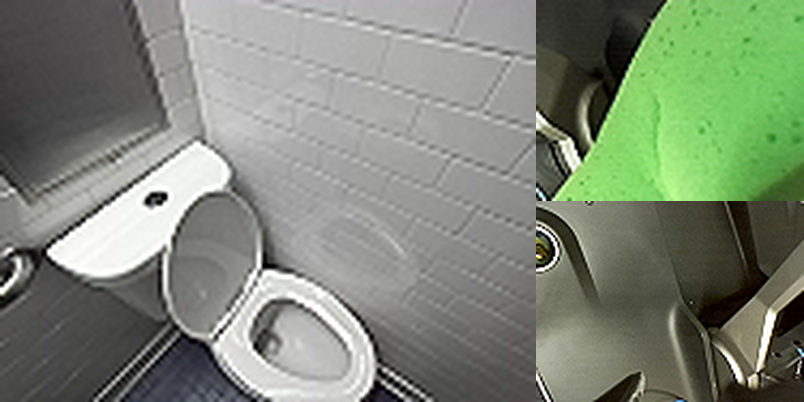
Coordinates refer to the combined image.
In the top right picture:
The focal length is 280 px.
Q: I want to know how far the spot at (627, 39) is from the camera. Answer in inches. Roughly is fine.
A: 11 inches
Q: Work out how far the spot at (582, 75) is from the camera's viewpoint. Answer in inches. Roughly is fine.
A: 10 inches
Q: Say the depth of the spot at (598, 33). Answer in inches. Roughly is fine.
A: 13 inches
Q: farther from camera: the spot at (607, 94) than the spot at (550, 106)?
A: yes
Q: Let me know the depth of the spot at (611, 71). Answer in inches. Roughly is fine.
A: 10 inches
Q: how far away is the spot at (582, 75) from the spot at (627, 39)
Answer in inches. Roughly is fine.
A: 2 inches
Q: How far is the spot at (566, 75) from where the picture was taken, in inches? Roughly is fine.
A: 10 inches
